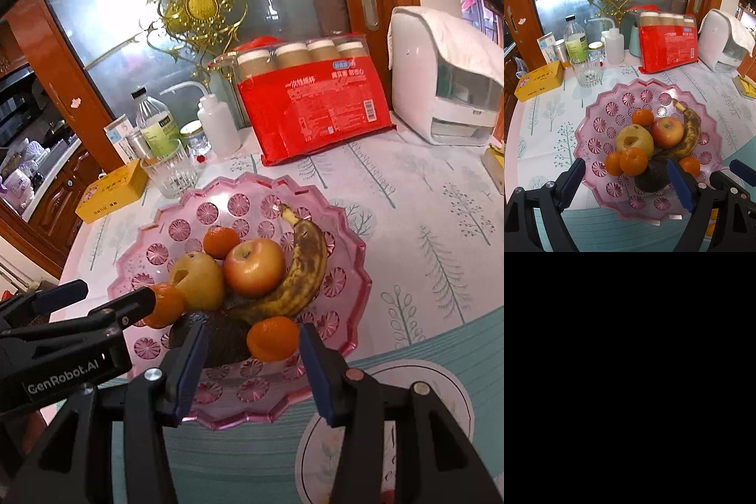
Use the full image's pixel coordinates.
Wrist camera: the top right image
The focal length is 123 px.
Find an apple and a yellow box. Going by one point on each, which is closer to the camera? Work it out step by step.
Apple: pixel (666, 132), depth ≈ 21.4 cm
Yellow box: pixel (539, 81), depth ≈ 30.0 cm
Compare the depths: 21.4 < 30.0
Closer: apple
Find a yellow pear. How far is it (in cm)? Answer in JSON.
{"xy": [635, 138], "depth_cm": 20.5}
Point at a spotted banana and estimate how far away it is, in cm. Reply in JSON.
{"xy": [687, 136], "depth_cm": 21.8}
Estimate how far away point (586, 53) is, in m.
0.34
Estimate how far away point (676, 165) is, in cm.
9.8
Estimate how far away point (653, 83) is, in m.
0.26
